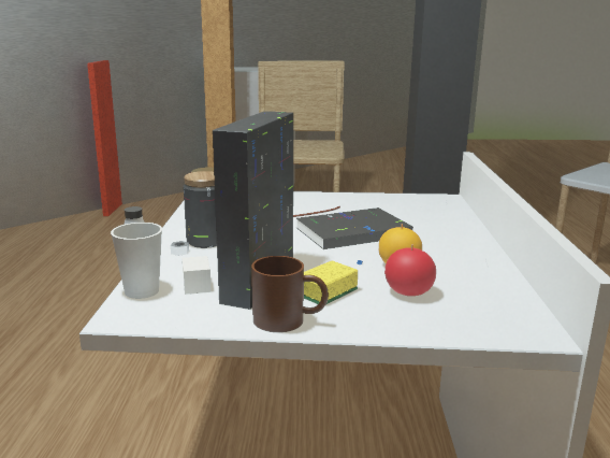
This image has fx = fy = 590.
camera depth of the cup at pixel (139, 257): 90.6 cm
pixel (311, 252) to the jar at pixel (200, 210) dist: 23.0 cm
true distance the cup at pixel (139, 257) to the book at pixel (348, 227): 46.6 cm
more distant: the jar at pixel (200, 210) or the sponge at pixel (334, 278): the jar
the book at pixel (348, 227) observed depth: 121.2 cm
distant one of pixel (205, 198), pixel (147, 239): pixel (205, 198)
